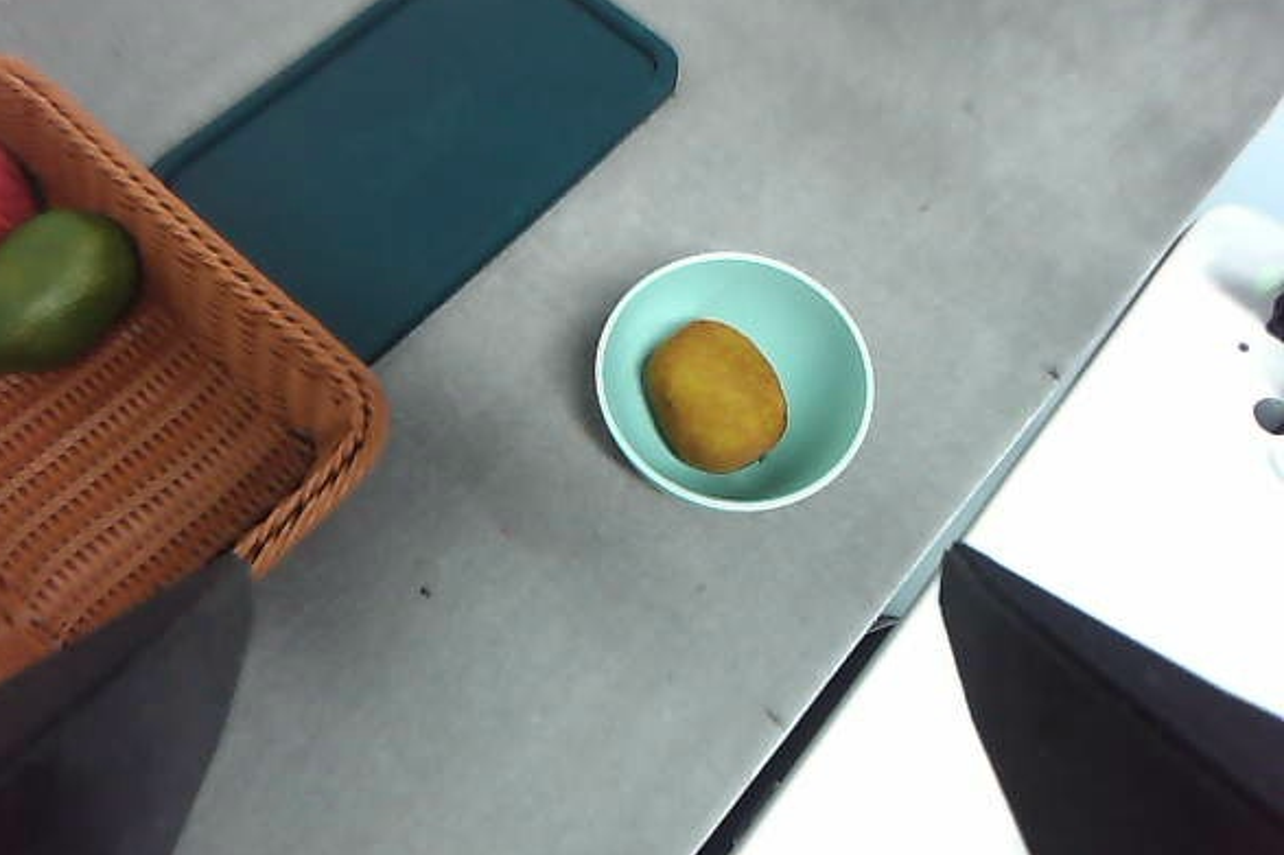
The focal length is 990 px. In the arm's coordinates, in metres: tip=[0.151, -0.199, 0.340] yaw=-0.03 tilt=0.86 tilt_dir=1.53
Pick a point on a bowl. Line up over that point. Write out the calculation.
Bowl: at (642, 326)
Spot straight below the gripper: (601, 795)
Offset right in the picture ≈ 0.020 m
Offset up in the picture ≈ 0.198 m
Picture right, in the arm's axes = (cos(yaw), sin(yaw)) = (cos(-0.03), sin(-0.03)) = (1.000, -0.030)
Picture up, in the arm's axes = (-sin(yaw), cos(yaw)) = (0.030, 1.000)
Move = offset right · picture right + offset up · picture up = 0.020 · (1.000, -0.030) + 0.198 · (0.030, 1.000) = (0.026, 0.197) m
Goal = tip + move = (0.151, -0.199) + (0.026, 0.197) = (0.177, -0.002) m
Length of the move = √(0.026² + 0.197²) = 0.199 m
Lined up already (within 0.02 m)? 0.199 ≥ 0.02, so no
